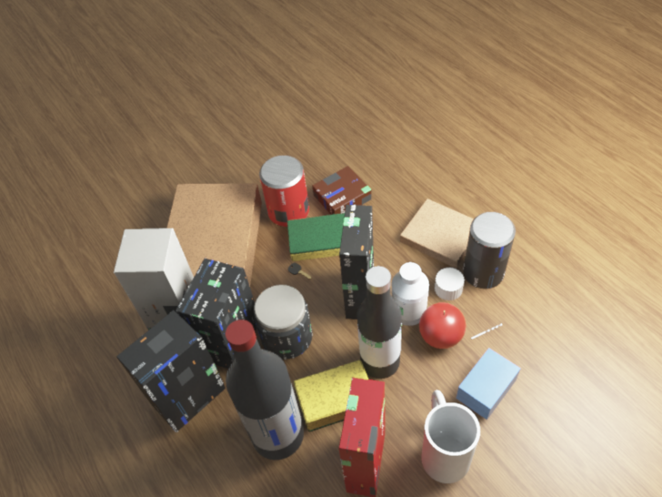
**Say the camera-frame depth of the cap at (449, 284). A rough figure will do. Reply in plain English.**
The camera is 1042 mm from the cap at (449, 284).

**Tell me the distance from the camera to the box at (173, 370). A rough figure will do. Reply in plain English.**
It's about 859 mm away.

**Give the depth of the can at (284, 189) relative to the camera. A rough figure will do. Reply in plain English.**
The depth is 1085 mm.

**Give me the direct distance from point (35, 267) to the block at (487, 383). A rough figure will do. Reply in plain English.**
786 mm

